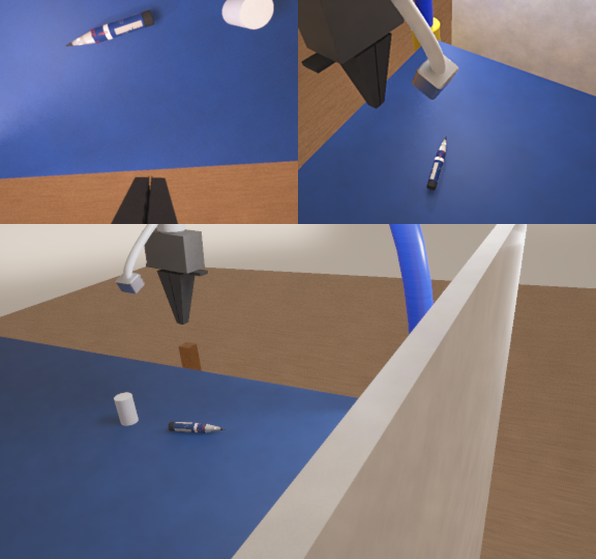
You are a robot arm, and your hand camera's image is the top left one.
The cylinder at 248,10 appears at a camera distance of 208 millimeters.
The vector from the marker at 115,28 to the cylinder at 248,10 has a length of 153 millimeters.
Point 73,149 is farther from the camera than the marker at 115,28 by 106 millimeters.
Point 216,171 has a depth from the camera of 1597 millimeters.
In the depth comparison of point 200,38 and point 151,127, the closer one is point 200,38.
